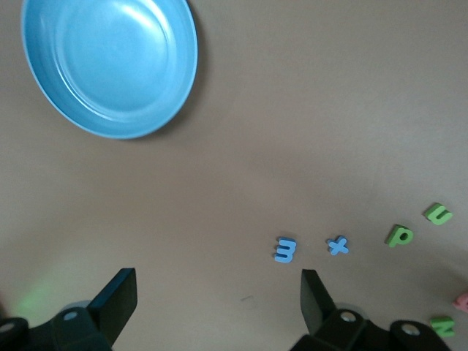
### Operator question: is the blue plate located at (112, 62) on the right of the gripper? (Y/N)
N

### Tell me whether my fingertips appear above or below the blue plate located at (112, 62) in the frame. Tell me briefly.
In the frame, the fingertips are below the blue plate located at (112, 62).

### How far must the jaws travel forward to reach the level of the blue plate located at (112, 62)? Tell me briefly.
Approximately 18.9 cm.

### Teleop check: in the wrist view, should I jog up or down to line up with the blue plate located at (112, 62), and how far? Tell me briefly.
Jog 18.5 cm up.

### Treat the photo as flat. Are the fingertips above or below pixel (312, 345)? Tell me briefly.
The fingertips appear above pixel (312, 345) in the photo.

